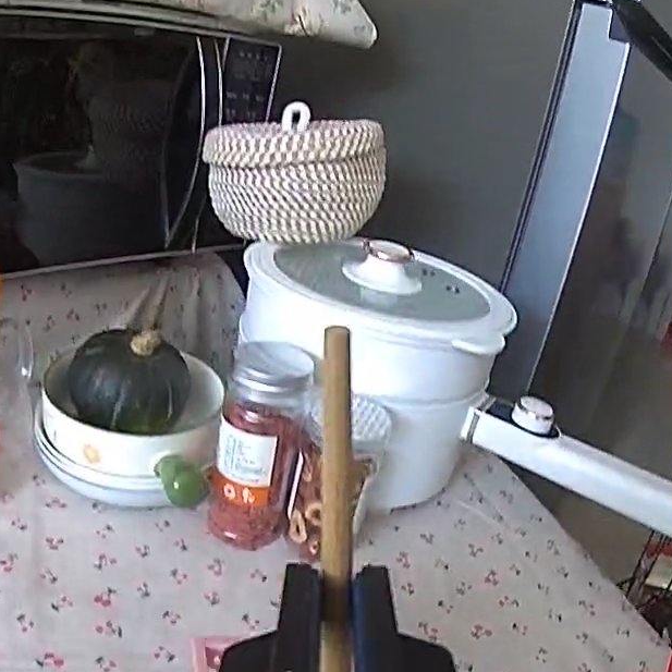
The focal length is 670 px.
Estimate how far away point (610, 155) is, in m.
0.657
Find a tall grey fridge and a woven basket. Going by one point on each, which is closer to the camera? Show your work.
Tall grey fridge: at (583, 5), depth ≈ 59.2 cm
Woven basket: at (296, 180), depth ≈ 53.4 cm
Comparison: 53.4 < 59.2
Answer: woven basket
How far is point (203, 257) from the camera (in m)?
0.807
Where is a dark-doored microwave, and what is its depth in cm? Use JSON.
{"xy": [38, 147], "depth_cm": 51.9}
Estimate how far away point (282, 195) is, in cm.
54.4
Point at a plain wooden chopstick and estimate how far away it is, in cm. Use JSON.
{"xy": [334, 517], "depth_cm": 13.1}
